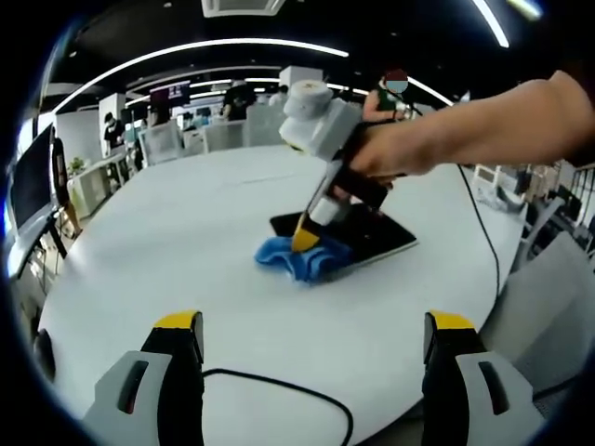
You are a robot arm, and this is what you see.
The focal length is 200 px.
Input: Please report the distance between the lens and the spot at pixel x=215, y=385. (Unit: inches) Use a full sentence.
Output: The distance from the camera to the spot at pixel x=215, y=385 is 4.6 inches.
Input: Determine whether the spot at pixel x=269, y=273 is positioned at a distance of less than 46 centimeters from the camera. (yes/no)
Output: yes
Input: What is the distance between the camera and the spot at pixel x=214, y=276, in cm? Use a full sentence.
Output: The spot at pixel x=214, y=276 is at a depth of 23.4 centimeters.
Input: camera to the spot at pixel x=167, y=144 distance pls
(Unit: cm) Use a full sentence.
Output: The estimated depth of the spot at pixel x=167, y=144 from the camera is 158.3 centimeters.
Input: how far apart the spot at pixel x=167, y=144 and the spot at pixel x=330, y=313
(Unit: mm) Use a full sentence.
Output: distance from the spot at pixel x=167, y=144 to the spot at pixel x=330, y=313 is roughly 2278 millimeters
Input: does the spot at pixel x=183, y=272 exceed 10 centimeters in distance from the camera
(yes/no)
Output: yes
